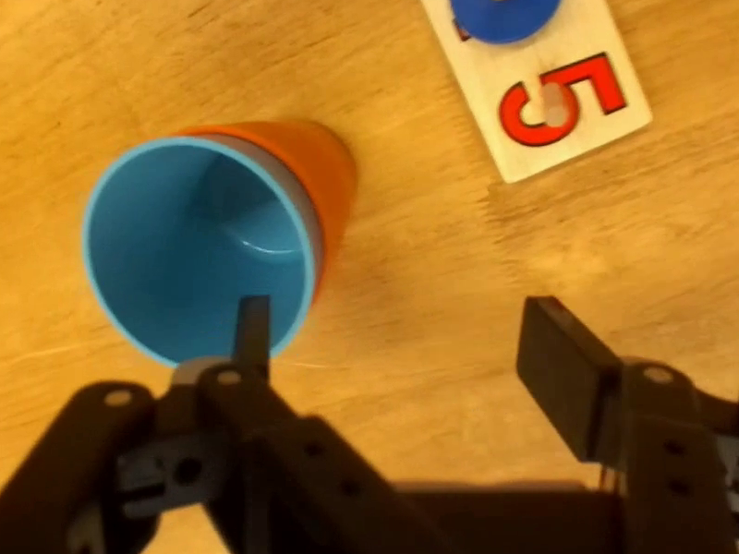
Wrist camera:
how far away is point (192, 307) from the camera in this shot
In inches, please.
Approximately 9.5 inches
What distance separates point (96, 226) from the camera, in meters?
Approximately 0.202 meters
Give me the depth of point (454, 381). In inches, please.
Approximately 12.7 inches
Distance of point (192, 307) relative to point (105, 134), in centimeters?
Approximately 12.0 centimeters
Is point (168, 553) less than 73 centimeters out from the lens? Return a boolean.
True
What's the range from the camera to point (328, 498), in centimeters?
Approximately 8.5 centimeters
